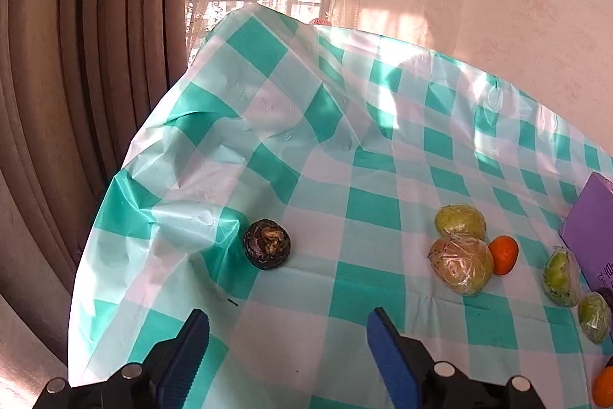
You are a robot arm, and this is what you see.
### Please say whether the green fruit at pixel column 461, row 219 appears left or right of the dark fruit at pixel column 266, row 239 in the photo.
right

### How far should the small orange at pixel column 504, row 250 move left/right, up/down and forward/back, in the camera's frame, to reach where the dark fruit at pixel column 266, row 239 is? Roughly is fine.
22 centimeters to the left, 1 centimeter up, 0 centimeters back

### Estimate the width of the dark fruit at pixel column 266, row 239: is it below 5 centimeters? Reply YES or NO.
YES

